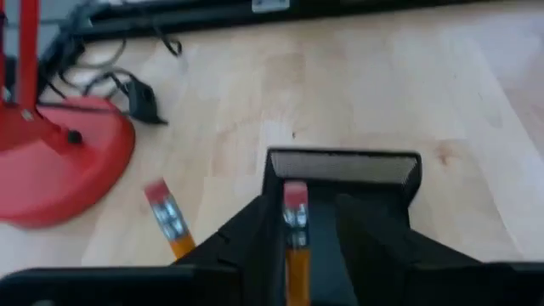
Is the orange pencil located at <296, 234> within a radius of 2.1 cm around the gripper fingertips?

No

